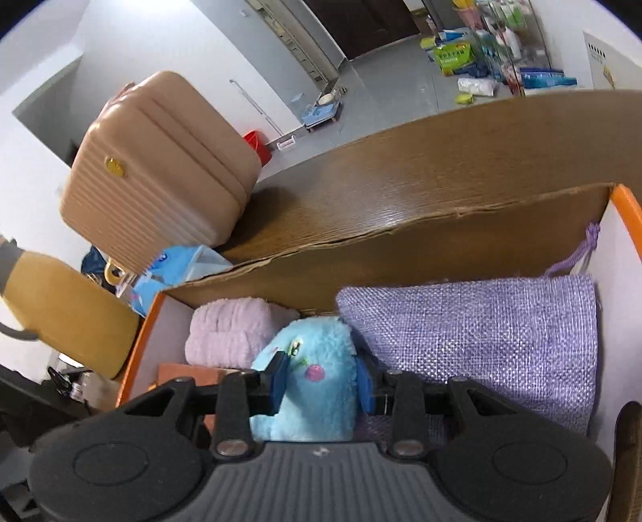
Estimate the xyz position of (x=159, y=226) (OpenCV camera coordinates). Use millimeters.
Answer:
(-205, -80, 331)

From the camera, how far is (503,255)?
11.4cm

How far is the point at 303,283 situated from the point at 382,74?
3.189 m

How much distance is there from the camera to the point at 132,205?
0.301 m

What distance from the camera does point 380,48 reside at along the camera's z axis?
301.5 centimetres

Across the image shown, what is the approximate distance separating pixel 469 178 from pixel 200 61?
2700 mm

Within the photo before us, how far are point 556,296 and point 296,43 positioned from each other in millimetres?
3600

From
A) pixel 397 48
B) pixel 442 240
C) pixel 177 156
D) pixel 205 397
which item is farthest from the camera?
pixel 397 48

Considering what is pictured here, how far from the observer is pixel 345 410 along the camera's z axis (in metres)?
0.121

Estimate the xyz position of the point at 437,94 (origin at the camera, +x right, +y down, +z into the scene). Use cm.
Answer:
(82.3, -139.6, 168.4)

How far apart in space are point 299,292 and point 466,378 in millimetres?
118

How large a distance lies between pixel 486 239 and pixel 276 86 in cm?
268.8

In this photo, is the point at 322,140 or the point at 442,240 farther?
the point at 322,140

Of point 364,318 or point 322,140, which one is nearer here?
point 364,318

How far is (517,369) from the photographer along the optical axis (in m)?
0.099

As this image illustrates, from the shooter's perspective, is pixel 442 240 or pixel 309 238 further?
pixel 309 238

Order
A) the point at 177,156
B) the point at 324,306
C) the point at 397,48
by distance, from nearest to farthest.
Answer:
the point at 324,306, the point at 177,156, the point at 397,48

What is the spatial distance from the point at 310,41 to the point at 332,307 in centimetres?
380.7

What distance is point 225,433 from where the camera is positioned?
61mm

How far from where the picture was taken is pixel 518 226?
101 mm

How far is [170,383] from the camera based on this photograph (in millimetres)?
84

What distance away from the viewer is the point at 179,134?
0.889 ft

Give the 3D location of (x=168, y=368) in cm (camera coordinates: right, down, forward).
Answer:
(-12.4, 6.3, 21.2)
